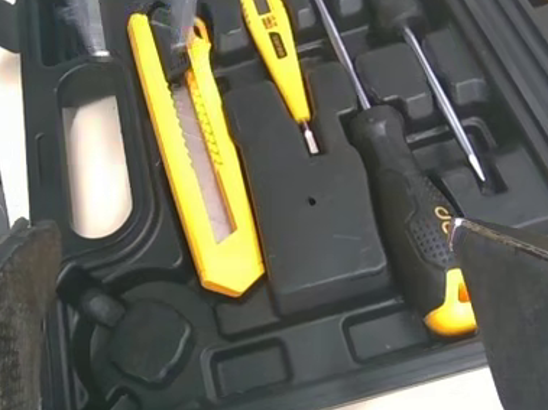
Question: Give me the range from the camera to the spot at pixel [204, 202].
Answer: 21.7 cm

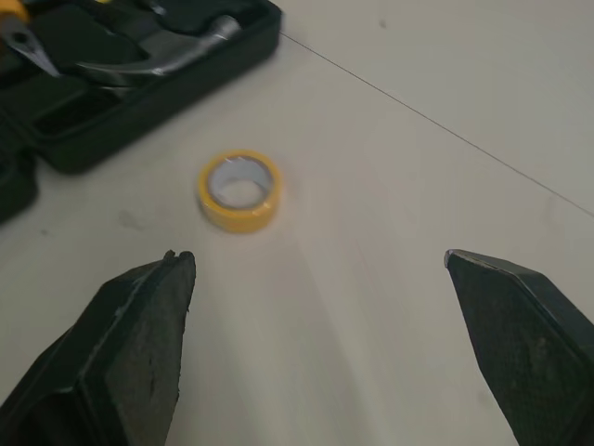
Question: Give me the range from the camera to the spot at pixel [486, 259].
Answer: 8.5 cm

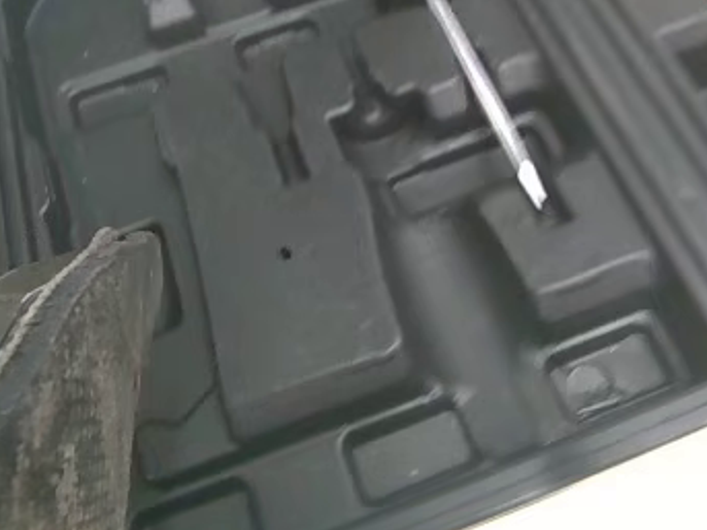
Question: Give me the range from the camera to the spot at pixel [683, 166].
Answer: 18.3 cm

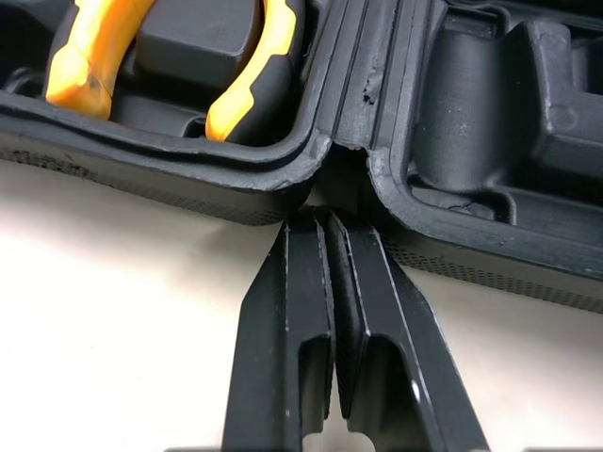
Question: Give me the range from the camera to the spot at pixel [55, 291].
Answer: 9.6 cm

